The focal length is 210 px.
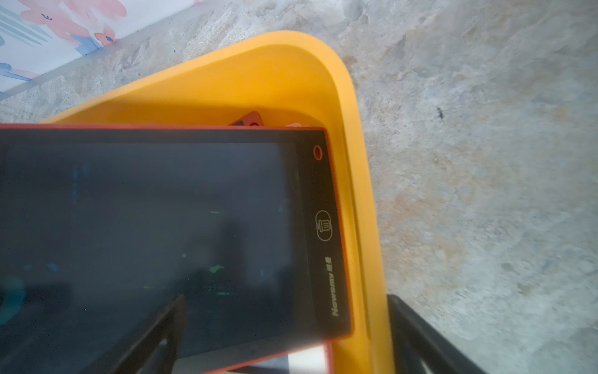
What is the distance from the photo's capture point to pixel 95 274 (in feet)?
0.369

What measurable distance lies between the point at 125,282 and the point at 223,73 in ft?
0.420

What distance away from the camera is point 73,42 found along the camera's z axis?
0.955ft

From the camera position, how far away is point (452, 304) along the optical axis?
0.131 meters

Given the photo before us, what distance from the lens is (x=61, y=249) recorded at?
0.111 meters

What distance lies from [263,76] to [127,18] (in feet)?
0.850

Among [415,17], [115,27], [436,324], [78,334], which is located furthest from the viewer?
[115,27]

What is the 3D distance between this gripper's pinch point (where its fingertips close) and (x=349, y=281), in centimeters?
4.4

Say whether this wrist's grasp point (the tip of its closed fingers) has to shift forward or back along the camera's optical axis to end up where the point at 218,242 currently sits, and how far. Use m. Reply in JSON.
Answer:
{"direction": "forward", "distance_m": 0.028}

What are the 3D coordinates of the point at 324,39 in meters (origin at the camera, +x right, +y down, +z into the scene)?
(0.033, -0.121, 0.185)

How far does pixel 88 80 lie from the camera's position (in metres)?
0.300

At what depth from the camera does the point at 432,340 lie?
0.217 feet

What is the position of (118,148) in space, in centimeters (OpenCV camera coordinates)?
(-9.6, -2.1, 11.9)

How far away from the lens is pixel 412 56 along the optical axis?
15.8 cm

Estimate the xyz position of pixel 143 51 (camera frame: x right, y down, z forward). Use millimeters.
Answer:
(-187, -163, 270)

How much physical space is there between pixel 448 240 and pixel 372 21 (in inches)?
6.57

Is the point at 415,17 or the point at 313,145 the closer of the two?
the point at 313,145

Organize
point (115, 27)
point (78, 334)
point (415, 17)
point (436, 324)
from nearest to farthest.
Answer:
point (78, 334)
point (436, 324)
point (415, 17)
point (115, 27)

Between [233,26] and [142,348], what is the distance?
10.32 inches

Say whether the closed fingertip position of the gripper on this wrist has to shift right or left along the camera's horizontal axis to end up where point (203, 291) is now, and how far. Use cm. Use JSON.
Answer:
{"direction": "left", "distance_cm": 4.9}

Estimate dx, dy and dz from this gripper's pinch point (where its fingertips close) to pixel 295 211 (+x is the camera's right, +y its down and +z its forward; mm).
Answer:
(4, -36, 38)

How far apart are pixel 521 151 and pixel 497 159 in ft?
0.041

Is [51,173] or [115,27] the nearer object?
[51,173]

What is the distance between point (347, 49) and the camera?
17.6 cm

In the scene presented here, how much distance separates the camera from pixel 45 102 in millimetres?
327

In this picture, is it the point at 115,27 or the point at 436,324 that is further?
the point at 115,27

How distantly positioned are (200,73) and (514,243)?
218 mm
